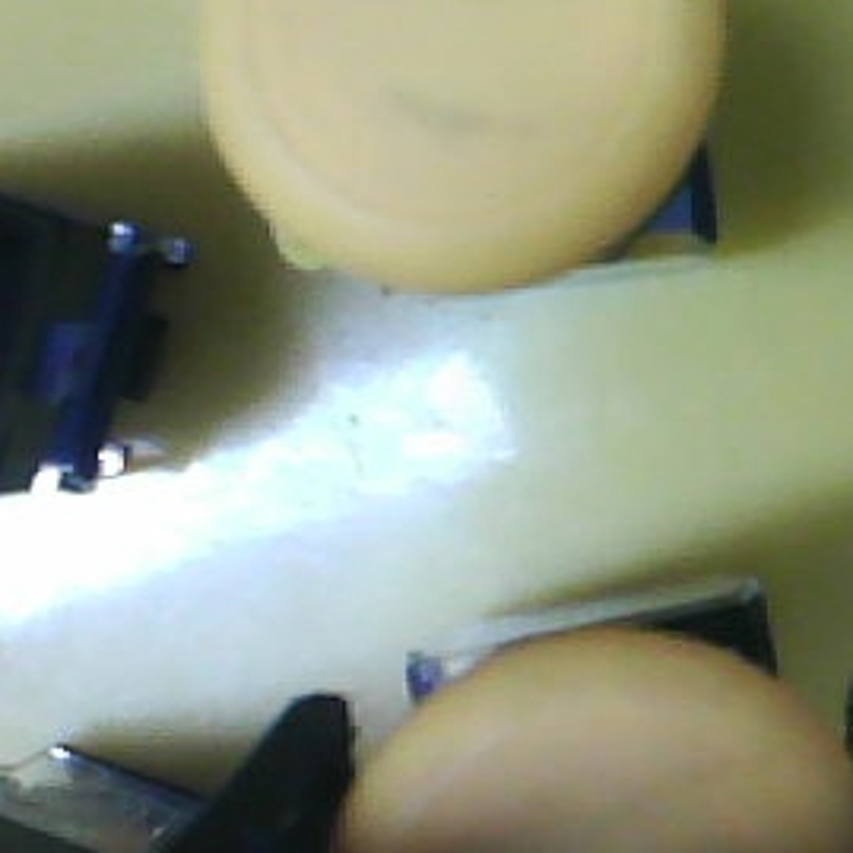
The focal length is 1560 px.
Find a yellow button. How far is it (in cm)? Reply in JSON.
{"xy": [467, 11], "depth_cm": 11.2}
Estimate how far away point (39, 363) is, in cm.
15.2
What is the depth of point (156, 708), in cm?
18.7
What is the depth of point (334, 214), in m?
0.114
